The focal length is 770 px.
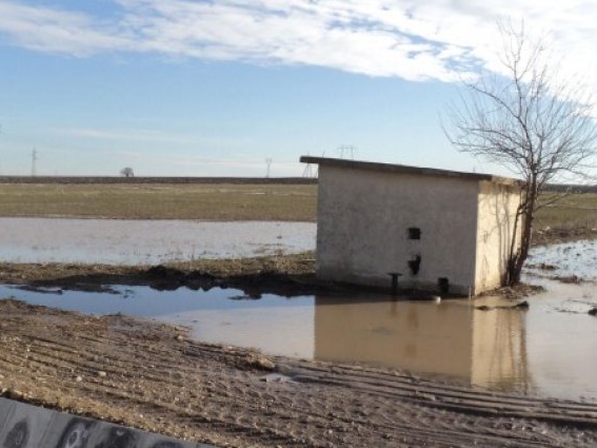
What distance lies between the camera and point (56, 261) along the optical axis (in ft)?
74.9

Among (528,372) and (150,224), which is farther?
(150,224)

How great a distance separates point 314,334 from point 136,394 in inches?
205

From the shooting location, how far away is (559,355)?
12097 millimetres

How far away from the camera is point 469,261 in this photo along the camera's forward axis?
17.4 m

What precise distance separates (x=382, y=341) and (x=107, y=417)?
676 cm

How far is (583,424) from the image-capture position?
830 centimetres

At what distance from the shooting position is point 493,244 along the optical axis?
18415 mm

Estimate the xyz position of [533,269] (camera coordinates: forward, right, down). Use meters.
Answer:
(24.18, 7.42, 1.43)

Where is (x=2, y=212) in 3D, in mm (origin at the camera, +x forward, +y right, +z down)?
(46149, -17777, -695)

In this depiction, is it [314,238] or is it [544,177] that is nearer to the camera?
[544,177]

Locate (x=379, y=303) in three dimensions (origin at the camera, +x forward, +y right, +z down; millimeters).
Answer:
(16570, 1754, 1708)

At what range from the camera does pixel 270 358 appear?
1109cm

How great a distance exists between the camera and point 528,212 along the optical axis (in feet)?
66.3

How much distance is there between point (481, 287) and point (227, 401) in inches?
422

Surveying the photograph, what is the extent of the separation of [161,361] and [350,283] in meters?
8.66

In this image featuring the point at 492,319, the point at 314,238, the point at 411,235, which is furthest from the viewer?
the point at 314,238

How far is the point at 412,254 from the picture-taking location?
58.9ft

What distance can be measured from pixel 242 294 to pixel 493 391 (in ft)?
28.0

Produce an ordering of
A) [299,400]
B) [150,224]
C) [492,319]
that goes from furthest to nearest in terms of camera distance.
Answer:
[150,224], [492,319], [299,400]

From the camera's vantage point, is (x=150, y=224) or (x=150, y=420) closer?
(x=150, y=420)

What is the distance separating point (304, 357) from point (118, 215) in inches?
1404

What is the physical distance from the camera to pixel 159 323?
1387 cm
